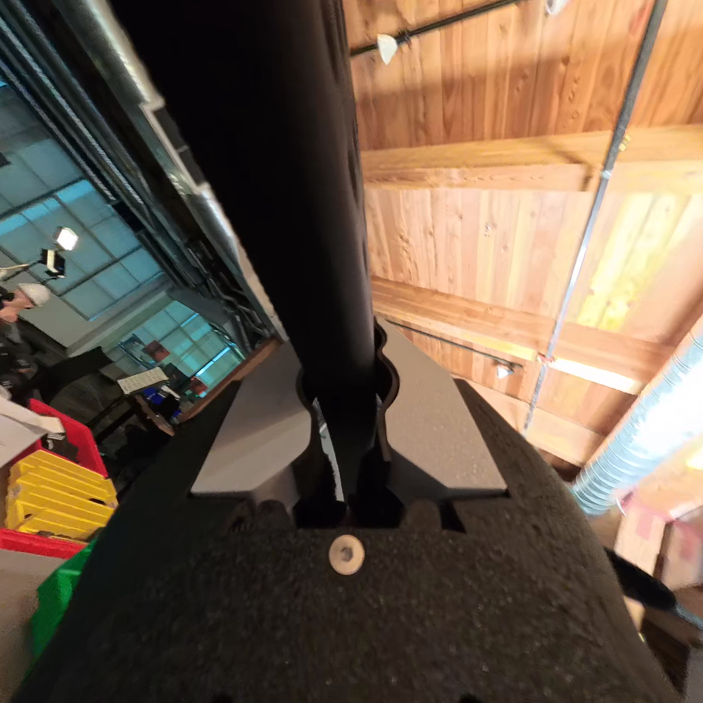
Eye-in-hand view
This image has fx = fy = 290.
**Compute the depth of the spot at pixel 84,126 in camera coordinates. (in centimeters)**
Around 420.0 centimeters.

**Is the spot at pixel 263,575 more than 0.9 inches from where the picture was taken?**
yes

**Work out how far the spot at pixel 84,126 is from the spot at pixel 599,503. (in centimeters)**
My estimate is 747.0 centimeters.

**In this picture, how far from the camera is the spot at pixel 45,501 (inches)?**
Somewhere near 34.4 inches.

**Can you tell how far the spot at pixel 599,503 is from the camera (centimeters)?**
229.9 centimeters or so.

